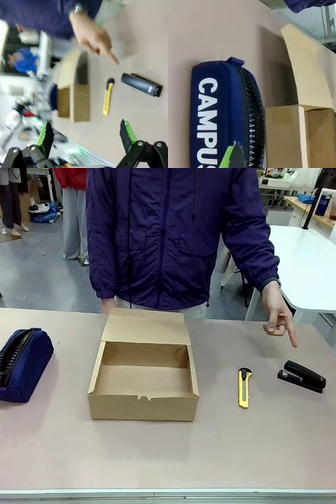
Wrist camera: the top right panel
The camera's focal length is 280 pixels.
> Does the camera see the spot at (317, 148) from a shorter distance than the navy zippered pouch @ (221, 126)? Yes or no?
no
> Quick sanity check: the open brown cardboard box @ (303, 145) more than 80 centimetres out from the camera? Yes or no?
no
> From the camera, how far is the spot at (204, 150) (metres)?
0.409
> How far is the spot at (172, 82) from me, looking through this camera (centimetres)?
41.9
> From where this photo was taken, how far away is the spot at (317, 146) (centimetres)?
78.4
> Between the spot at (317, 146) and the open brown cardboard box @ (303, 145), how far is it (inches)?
9.2
